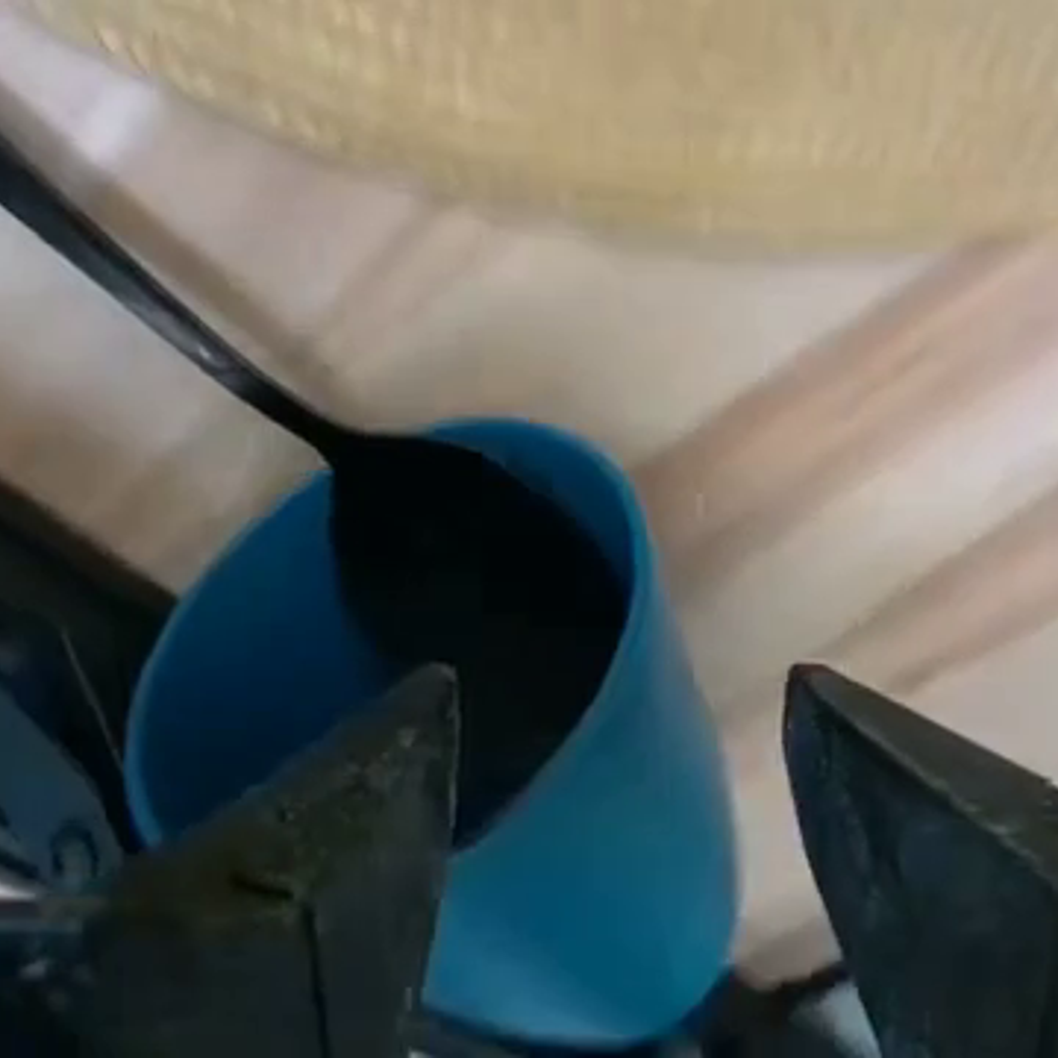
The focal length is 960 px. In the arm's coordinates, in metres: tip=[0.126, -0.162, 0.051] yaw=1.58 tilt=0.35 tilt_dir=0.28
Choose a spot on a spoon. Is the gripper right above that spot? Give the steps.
Spoon: at (480, 586)
Going straight down, the gripper lands at: (570, 457)
Offset right in the picture ≈ -0.015 m
Offset up in the picture ≈ -0.021 m
Picture right, in the arm's axes = (cos(yaw), sin(yaw)) = (cos(1.58), sin(1.58)) = (-0.009, 1.000)
Picture up, in the arm's axes = (-sin(yaw), cos(yaw)) = (-1.000, -0.009)
Move = offset right * picture right + offset up * picture up = -0.015 * (-0.009, 1.000) + (-0.021) * (-1.000, -0.009) = (0.021, -0.015) m
Goal = tip + move = (0.126, -0.162) + (0.021, -0.015) = (0.147, -0.177) m
Length of the move = sqrt(0.021^2 + (-0.015)^2) = 0.026 m
Lined up (within 0.02 m)? 0.026 >= 0.02, so no
